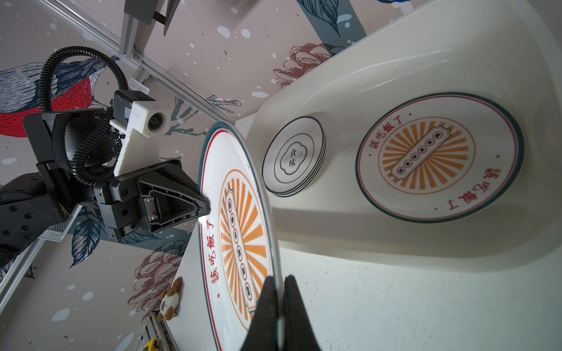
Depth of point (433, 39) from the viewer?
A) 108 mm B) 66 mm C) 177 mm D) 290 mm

D

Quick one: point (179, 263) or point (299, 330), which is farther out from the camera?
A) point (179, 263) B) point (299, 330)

A

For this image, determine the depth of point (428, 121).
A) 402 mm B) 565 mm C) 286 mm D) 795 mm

C

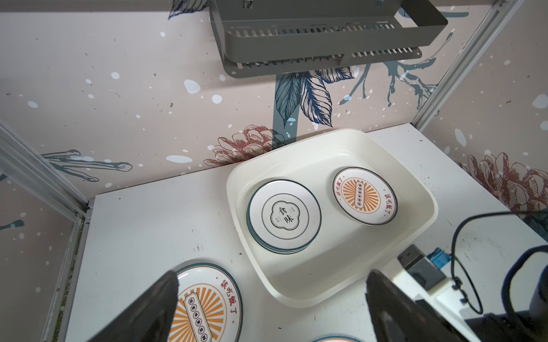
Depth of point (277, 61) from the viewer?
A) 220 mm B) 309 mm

B

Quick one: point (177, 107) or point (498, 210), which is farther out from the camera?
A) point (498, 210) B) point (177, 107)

A

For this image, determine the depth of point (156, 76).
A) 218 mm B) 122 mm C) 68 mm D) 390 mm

D

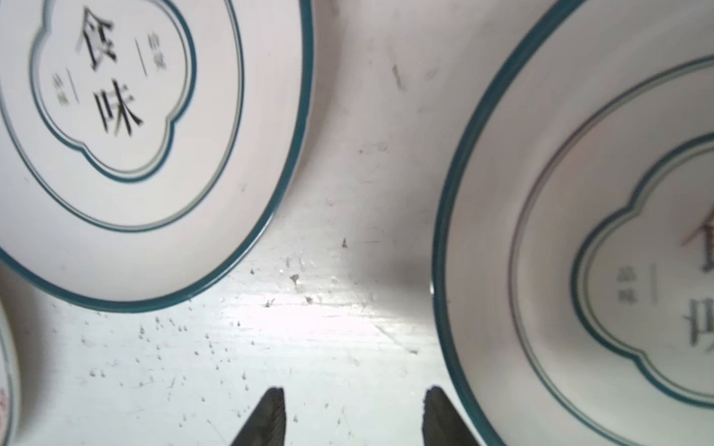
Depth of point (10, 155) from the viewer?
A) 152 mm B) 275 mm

A

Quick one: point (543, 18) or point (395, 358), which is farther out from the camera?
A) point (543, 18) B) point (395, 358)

B

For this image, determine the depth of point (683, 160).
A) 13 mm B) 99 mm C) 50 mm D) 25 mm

B

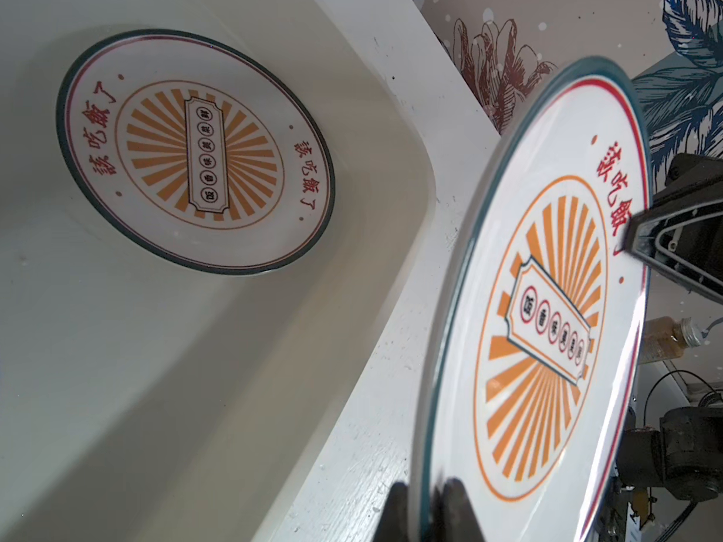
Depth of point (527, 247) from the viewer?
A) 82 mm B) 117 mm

B

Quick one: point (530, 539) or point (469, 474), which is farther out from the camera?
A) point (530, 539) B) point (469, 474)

A

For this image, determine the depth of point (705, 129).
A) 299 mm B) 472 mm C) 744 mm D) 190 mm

B

